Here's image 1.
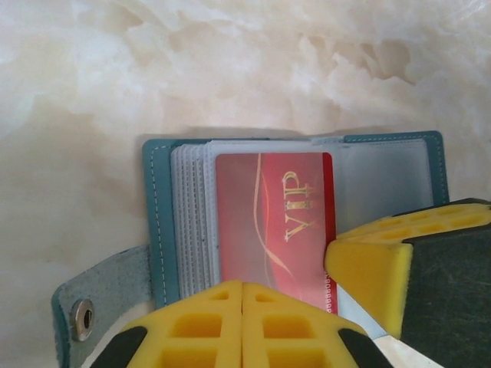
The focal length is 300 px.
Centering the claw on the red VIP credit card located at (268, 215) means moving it 1.0 cm right and 0.7 cm up.
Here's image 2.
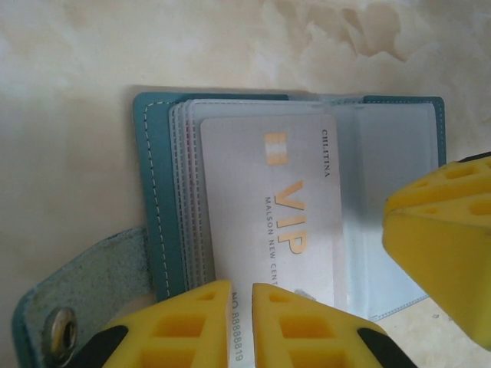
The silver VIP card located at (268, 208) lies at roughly 10.6 cm from the camera.
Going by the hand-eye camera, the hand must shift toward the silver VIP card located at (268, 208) up.
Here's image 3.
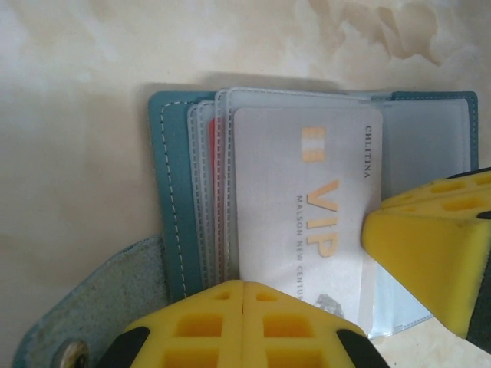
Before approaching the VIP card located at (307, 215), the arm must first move 2.1 cm right and 2.0 cm up.
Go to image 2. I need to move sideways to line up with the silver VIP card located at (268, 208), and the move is 0.9 cm right.
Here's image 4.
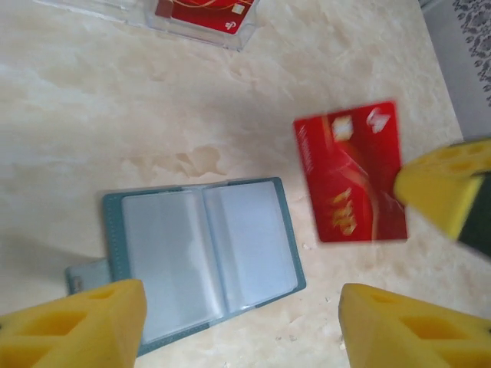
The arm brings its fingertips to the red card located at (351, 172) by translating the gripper 6.1 cm right, 0.5 cm up and 8.7 cm forward.
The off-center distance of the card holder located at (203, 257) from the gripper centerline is 2.8 cm left.
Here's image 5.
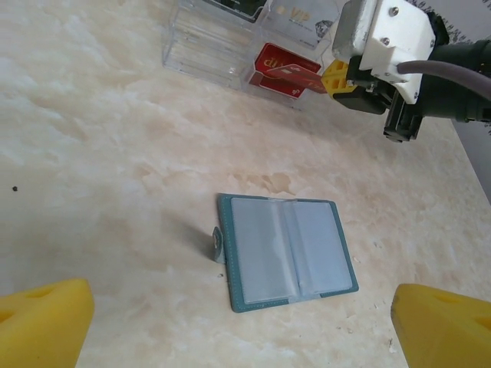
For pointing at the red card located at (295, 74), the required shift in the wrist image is up.
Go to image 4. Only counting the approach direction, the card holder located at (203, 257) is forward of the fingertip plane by 10.5 cm.
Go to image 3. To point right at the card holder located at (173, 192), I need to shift 2.0 cm left and 3.3 cm up.
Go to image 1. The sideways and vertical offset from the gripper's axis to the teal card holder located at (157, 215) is 3.3 cm left and 1.0 cm up.
